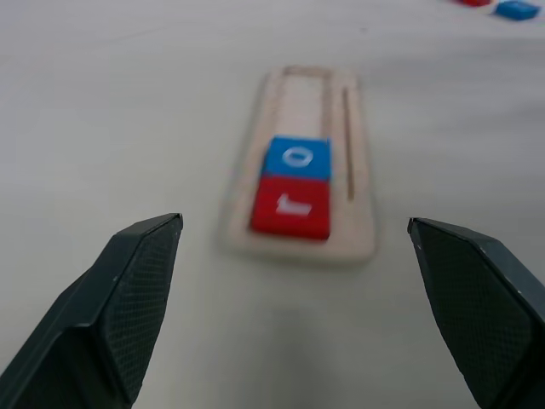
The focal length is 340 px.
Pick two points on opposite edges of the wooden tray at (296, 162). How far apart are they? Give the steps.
Real size ≈ 7.1 cm
Opposite edges: (242, 157), (367, 169)
Size in pixels = √((367 − 242)² + (169 − 157)²) = 126 px
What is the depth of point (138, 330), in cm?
6.9
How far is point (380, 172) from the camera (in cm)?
18.1
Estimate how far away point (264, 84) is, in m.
0.251
